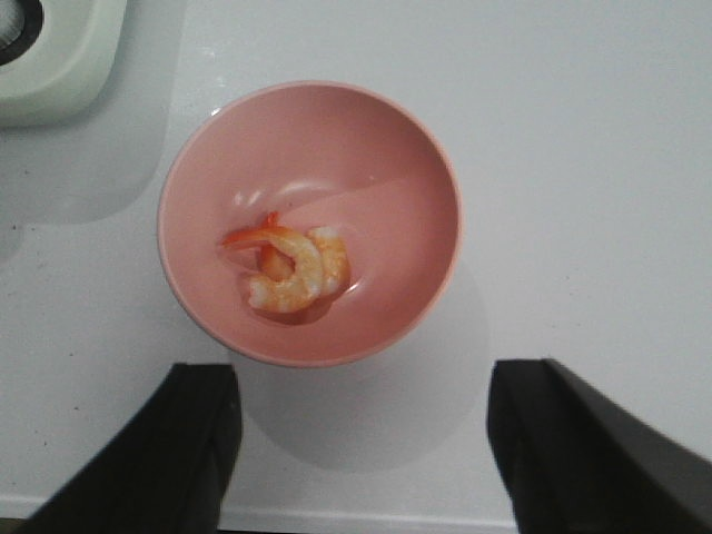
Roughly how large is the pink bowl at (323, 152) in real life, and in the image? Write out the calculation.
Actual size ~ 13.6 cm
Edges: (158, 224), (461, 224)
Apparent size = 461 - 158 = 303 px
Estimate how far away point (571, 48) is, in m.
0.34
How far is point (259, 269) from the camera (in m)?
0.28
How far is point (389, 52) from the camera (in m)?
0.34
